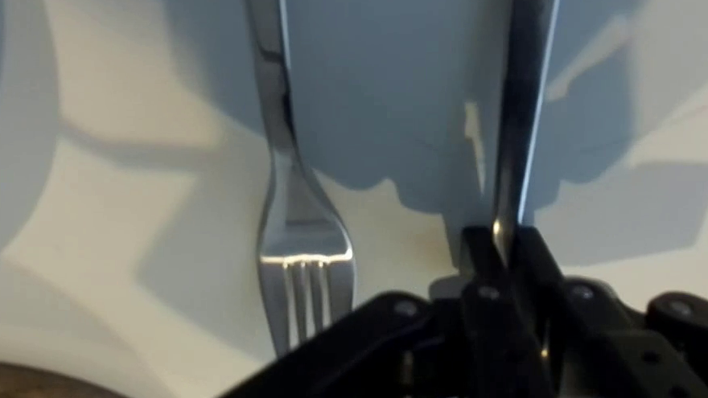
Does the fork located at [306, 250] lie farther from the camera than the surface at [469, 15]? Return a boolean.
True
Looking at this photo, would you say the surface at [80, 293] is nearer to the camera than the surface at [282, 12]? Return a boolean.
False
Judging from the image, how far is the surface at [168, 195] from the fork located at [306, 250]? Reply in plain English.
The distance is about 1.6 inches.
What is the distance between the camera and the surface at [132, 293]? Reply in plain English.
About 7.2 inches.
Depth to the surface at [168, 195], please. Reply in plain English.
Somewhere near 6.4 inches.
